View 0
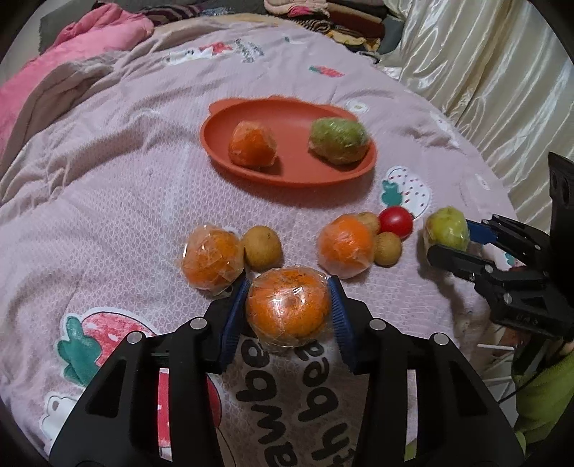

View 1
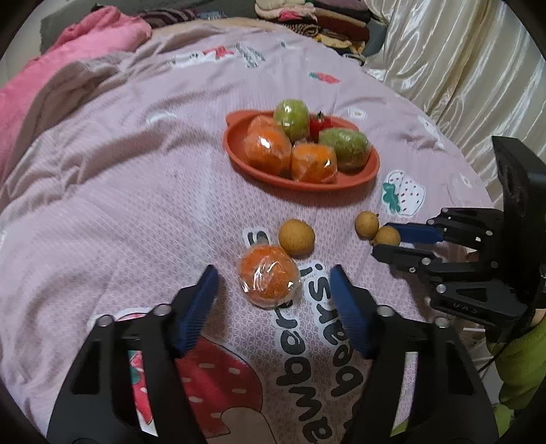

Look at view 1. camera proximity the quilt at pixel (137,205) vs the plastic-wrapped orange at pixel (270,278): The plastic-wrapped orange
